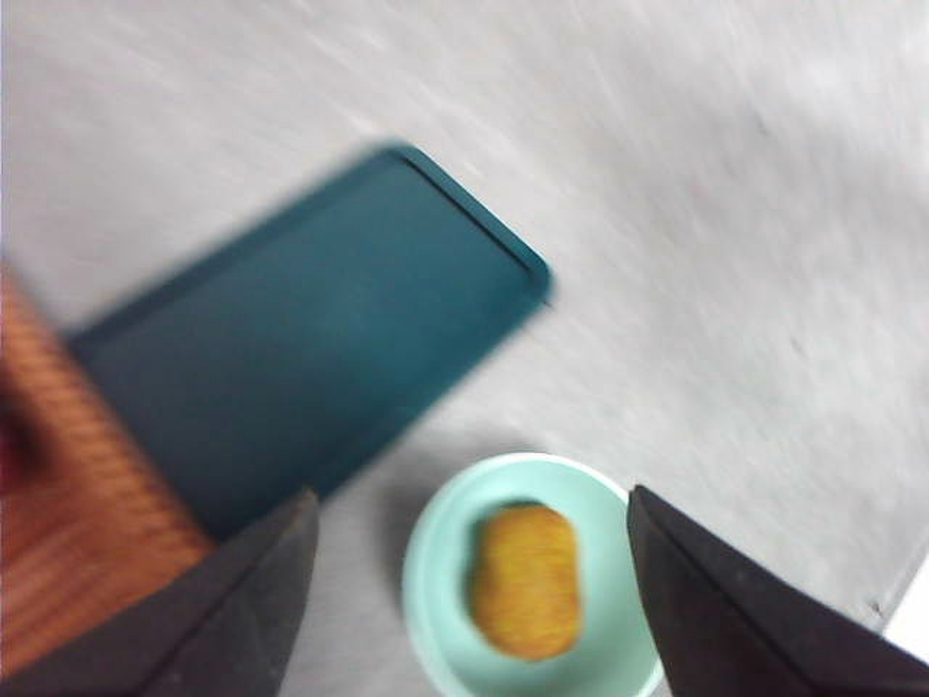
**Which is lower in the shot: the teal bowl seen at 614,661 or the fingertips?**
The teal bowl seen at 614,661.

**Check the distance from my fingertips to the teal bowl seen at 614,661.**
22.7 cm.

